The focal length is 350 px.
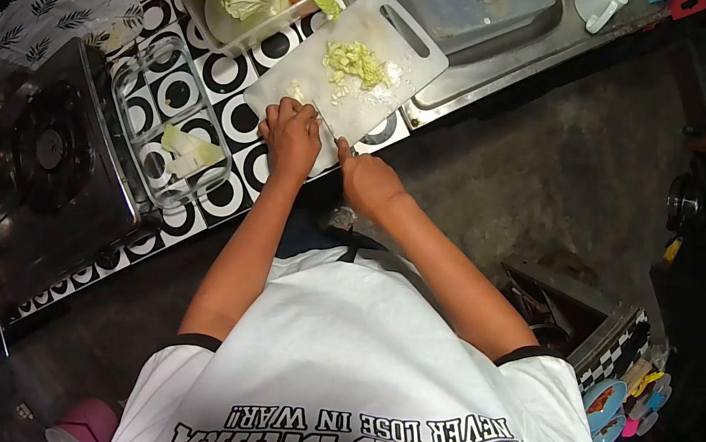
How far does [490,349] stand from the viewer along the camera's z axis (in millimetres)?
339

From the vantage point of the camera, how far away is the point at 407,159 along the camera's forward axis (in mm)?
1388

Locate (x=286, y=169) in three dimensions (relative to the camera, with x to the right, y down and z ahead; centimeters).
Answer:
(-9.6, -7.4, 49.3)

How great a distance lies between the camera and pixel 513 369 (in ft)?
0.979

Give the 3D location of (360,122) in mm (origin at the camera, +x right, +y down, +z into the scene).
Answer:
(14, -166, 571)

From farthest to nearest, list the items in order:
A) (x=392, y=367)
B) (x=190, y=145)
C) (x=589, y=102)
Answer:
(x=589, y=102), (x=190, y=145), (x=392, y=367)

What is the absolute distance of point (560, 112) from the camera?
4.610 feet

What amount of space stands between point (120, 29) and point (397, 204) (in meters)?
0.644

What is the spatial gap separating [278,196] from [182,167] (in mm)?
223

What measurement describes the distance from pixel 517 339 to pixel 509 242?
126.7 cm

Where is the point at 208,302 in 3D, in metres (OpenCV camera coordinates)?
(-0.158, 0.094, 0.354)

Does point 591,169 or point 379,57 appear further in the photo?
point 591,169

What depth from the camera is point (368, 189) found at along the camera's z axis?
0.437 m

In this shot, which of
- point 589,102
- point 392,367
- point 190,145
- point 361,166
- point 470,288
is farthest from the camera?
point 589,102

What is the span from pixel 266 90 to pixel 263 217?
9.85 inches

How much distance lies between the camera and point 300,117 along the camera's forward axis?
50.1 centimetres

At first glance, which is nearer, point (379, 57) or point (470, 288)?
point (470, 288)

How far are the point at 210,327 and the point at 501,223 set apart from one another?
1.411 metres

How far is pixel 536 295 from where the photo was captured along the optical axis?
1.236 meters

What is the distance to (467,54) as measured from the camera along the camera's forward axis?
0.587 metres

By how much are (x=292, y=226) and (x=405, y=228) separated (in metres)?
0.504

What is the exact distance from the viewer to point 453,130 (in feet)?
4.534

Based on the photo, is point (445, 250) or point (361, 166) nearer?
point (445, 250)
